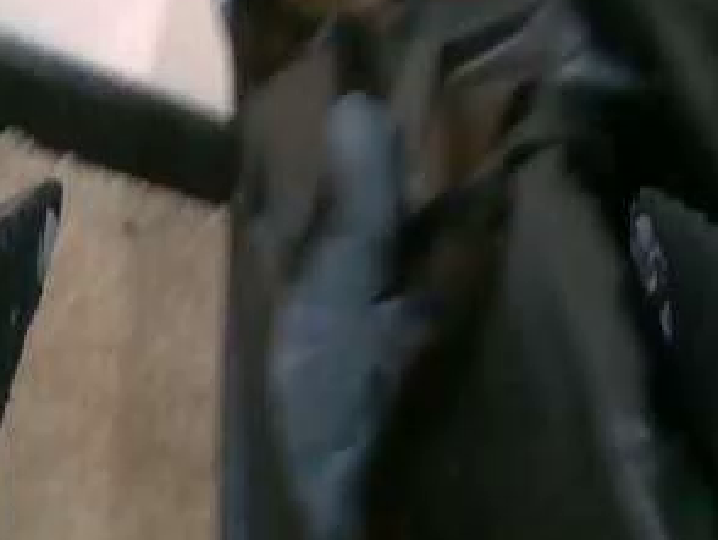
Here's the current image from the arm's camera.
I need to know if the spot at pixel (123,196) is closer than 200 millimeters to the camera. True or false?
False.

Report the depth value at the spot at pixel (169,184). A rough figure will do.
471 millimeters.

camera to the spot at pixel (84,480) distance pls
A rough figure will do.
366 millimeters.

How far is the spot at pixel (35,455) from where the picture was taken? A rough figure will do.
360 millimeters.

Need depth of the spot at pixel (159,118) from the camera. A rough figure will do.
445 millimeters.

